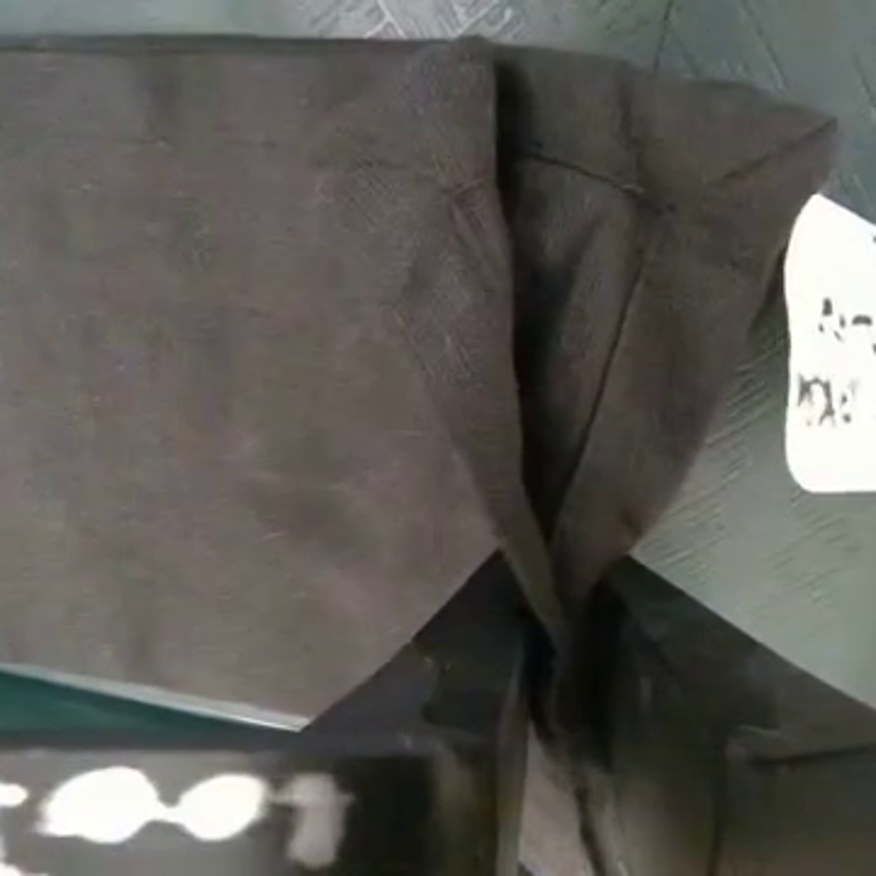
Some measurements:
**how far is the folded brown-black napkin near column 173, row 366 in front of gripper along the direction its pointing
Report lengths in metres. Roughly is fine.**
0.04 m

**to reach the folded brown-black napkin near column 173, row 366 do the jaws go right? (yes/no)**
No

